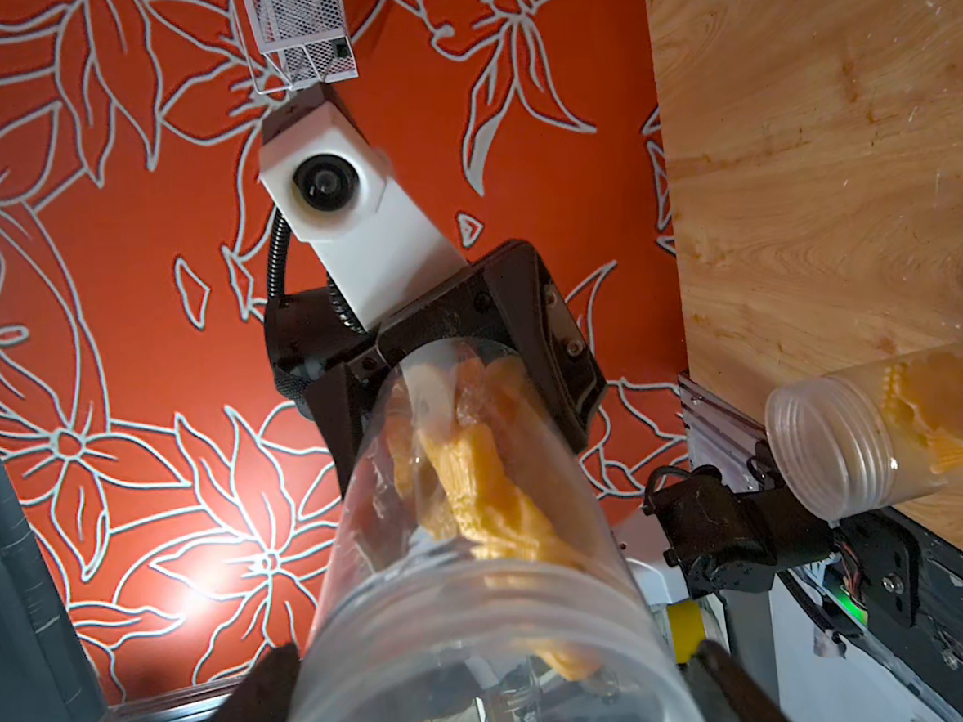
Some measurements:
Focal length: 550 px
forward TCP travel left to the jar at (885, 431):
148 mm.
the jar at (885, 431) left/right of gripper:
Right.
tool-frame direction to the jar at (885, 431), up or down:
Down.
